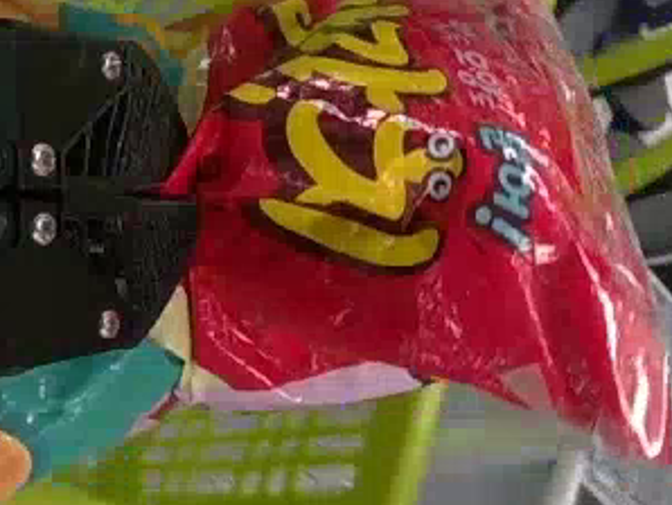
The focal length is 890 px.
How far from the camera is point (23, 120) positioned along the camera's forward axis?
13.8 centimetres

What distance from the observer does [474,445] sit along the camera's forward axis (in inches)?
15.41

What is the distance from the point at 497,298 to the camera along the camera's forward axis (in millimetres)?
189

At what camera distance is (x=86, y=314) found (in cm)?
15.2

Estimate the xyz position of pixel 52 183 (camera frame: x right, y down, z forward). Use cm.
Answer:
(-4.2, -1.1, 14.3)

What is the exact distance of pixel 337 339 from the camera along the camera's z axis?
0.206 metres

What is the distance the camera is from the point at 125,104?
161mm

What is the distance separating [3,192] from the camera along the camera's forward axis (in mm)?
136

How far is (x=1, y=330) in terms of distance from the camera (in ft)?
0.443

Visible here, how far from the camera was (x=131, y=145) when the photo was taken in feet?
0.544
